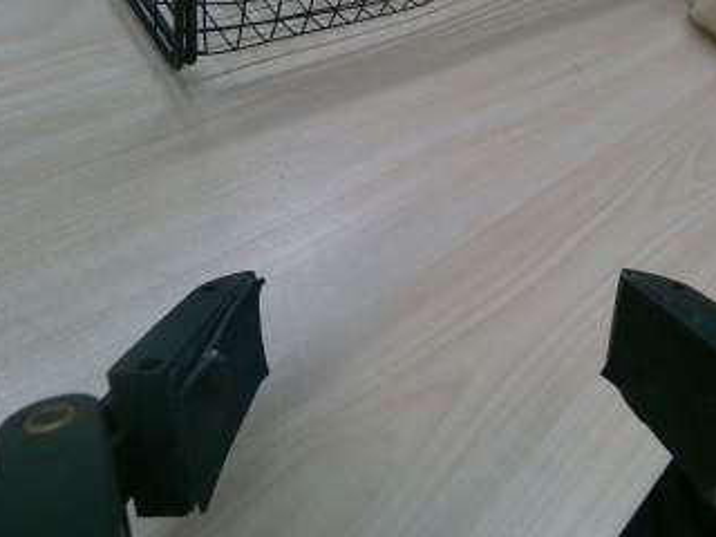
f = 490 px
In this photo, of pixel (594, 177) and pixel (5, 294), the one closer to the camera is pixel (5, 294).
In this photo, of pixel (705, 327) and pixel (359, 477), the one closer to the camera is pixel (705, 327).
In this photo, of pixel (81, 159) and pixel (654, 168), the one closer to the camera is pixel (81, 159).
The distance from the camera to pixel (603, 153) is 222 mm.
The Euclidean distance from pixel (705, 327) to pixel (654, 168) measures 191 mm.
